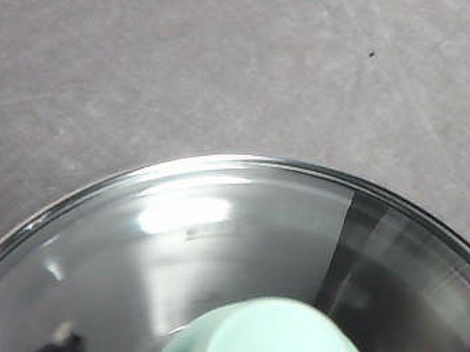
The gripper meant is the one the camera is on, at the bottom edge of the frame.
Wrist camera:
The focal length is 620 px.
the lid at (152, 247) fingertip range (cm):
6.5
